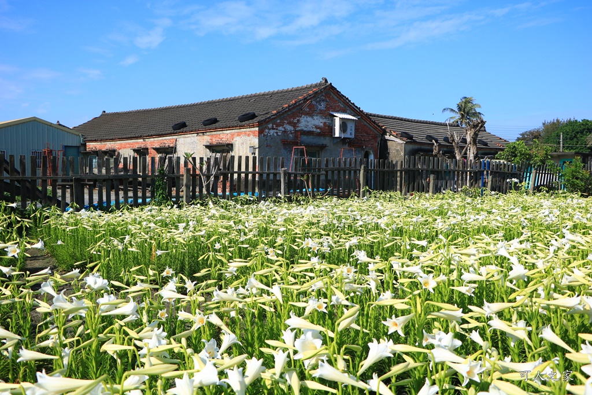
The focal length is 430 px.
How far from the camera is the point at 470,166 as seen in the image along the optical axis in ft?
51.4

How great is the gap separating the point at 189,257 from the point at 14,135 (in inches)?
950

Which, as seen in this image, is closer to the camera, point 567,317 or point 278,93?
point 567,317

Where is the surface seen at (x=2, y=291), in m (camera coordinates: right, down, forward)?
(-1.89, 0.61, 2.78)

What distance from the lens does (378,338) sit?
2.37 m

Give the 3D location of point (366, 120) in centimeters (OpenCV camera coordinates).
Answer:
(365, -400, 2248)

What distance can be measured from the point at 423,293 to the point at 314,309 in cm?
64

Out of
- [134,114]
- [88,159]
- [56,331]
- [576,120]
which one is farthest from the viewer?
[576,120]

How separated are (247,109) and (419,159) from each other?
909 cm

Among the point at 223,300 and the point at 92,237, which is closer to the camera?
the point at 223,300

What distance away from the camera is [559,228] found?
5.37 meters

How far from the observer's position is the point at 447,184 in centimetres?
1478

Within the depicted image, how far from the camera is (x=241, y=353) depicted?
216 centimetres

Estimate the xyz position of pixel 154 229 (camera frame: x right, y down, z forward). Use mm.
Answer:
(-1610, 361, 4906)

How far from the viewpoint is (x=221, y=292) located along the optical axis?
204 cm

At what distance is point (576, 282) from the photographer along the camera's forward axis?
2082 mm

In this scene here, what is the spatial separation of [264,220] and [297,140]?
561 inches

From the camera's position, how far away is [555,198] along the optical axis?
32.4 ft

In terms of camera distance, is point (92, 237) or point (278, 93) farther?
point (278, 93)

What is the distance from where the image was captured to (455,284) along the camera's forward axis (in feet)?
9.48

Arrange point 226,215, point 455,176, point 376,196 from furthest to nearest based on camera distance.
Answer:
point 455,176 → point 376,196 → point 226,215

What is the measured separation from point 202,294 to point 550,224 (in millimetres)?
4065

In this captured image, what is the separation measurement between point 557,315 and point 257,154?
651 inches
